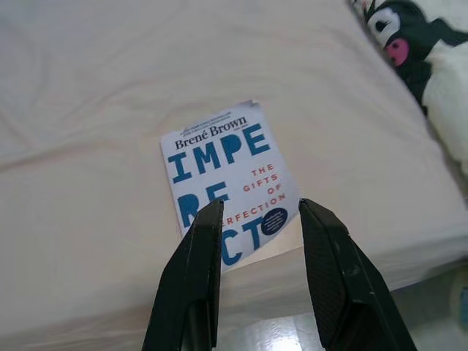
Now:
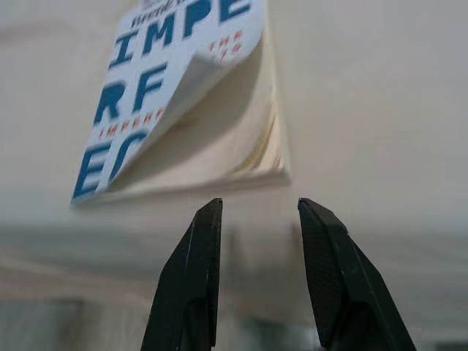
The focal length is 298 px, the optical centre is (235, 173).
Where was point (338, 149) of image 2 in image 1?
hidden
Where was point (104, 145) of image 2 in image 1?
hidden
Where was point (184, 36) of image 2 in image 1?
[229, 163]
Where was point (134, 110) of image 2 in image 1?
hidden
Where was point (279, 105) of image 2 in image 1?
hidden
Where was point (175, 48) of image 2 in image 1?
[225, 171]
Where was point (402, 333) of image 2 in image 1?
on the gripper
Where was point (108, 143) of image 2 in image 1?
hidden
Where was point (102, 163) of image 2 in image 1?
hidden
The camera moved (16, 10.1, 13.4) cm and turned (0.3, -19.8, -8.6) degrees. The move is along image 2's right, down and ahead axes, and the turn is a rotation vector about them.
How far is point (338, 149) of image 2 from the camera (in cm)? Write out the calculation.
In image 1: hidden, so can't triangulate
Depth by eye: about 15.7 cm
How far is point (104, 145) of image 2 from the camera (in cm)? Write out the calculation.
In image 1: hidden, so can't triangulate
Depth by eye: about 20.0 cm
